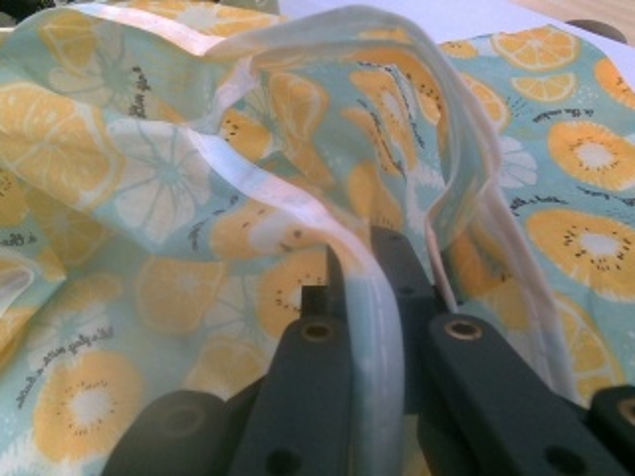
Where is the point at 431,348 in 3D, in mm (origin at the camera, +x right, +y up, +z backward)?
(19, -18, -69)

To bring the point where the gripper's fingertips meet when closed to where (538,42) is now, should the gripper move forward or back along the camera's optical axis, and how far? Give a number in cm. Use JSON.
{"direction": "forward", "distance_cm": 13.9}

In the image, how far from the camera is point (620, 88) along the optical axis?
0.230 m

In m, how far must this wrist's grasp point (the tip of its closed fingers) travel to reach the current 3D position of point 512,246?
0.072

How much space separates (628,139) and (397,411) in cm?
22.5

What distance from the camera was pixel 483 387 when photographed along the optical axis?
0.059m

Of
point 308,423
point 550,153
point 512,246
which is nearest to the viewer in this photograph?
point 308,423

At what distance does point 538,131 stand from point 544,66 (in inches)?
1.90

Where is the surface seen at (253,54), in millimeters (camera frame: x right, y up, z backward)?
(-25, 73, -170)

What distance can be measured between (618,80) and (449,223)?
0.160 metres

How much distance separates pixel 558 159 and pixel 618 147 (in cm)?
3.3

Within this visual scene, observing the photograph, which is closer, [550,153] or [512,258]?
[512,258]

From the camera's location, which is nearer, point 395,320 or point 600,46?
point 395,320

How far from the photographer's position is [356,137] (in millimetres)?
170

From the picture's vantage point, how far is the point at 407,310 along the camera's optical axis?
0.080m

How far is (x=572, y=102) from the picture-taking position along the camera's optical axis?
0.236 metres

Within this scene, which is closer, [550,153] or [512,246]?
[512,246]

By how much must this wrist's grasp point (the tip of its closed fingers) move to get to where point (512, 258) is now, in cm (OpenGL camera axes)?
(5.9, -0.1, -4.1)

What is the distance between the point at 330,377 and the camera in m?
0.062

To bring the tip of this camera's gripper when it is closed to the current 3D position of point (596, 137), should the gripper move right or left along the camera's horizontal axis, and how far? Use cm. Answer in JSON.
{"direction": "right", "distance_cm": 13.5}

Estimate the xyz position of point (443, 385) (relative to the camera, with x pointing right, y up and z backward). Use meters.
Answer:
(0.019, -0.022, -0.065)

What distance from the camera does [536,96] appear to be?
0.241 meters

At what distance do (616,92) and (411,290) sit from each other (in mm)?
224

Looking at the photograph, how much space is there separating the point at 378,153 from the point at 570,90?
0.486ft

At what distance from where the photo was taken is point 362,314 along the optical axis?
7.8cm

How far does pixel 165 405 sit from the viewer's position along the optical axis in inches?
2.39

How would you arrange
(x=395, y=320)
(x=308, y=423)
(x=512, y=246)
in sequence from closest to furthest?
(x=308, y=423) < (x=395, y=320) < (x=512, y=246)
